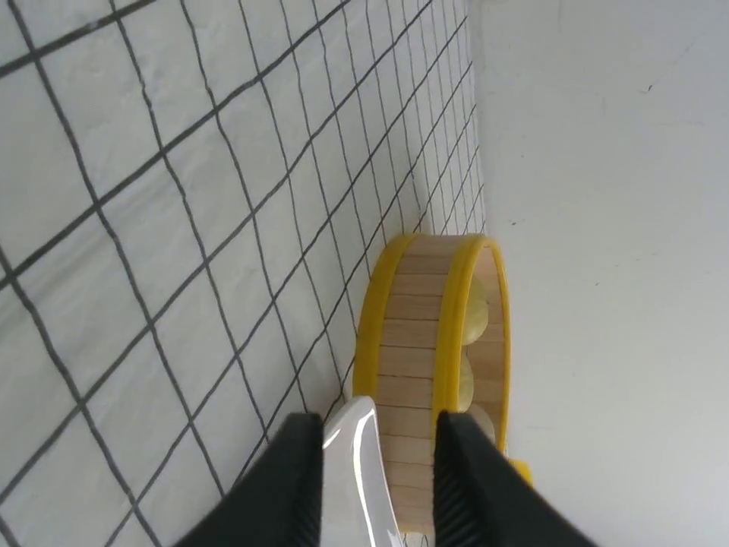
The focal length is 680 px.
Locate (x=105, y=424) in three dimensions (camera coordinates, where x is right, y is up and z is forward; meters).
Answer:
(-0.084, -0.049, 0.222)

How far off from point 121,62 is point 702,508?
41.16 inches

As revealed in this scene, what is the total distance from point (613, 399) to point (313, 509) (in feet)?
3.139

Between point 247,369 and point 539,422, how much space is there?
0.811 metres

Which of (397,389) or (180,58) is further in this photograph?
(397,389)

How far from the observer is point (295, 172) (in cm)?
35.3

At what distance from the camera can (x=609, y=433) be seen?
100.1 centimetres

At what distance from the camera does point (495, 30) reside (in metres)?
0.793

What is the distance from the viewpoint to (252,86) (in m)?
0.310

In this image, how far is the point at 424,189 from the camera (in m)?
0.606

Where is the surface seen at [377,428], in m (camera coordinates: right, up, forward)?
(0.007, -0.093, 0.410)

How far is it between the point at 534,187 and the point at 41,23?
0.740 m

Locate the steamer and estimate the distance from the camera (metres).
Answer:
(411,334), 0.430 metres

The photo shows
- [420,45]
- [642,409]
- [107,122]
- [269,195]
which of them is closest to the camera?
[107,122]

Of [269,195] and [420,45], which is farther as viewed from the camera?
[420,45]

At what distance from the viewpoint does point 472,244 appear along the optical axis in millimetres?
475

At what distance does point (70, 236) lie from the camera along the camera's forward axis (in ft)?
0.677

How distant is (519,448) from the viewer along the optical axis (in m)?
1.073
